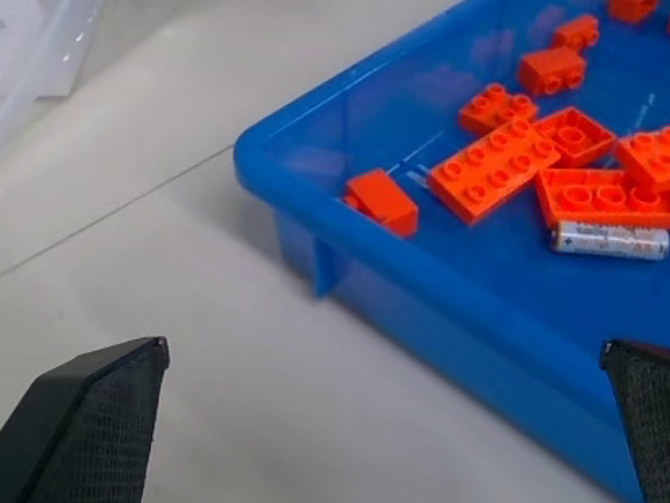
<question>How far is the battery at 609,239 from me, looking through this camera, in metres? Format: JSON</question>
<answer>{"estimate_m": 0.258}</answer>
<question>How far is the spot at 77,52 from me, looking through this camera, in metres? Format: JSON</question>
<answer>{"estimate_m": 0.348}</answer>
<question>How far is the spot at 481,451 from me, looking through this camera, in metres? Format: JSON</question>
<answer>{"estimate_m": 0.208}</answer>
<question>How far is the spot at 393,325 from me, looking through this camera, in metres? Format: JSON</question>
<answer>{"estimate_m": 0.231}</answer>
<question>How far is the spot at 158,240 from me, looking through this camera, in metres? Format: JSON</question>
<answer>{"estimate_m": 0.278}</answer>
